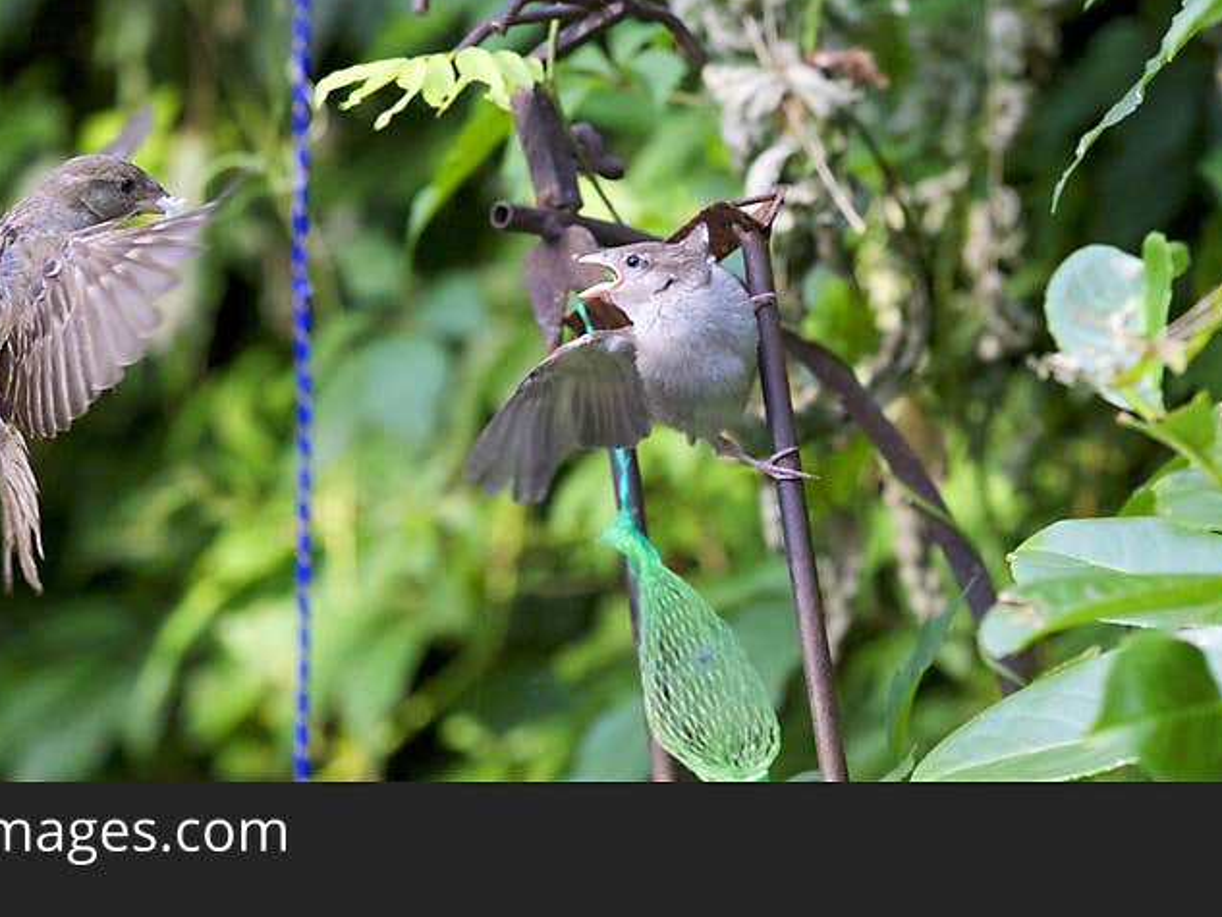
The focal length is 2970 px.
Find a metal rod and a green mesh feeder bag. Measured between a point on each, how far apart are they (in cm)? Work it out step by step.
Metal rod: at (796, 510), depth ≈ 94.3 cm
Green mesh feeder bag: at (695, 672), depth ≈ 98.9 cm
Gap in the image plane ≈ 6.3 cm
Depth gap = 98.9 - 94.3 = 4.6 cm
Straight-line distance = sqrt(gap in the image plane^2 + depth gap^2) = sqrt(6.3^2 + 4.6^2) = 7.8 cm
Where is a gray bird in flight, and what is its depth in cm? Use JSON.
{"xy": [62, 315], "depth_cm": 92.3}
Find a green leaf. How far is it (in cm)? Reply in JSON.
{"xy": [1130, 580], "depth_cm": 78.9}
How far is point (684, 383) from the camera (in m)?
0.971
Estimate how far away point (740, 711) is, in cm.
98.4
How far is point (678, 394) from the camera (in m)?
0.971
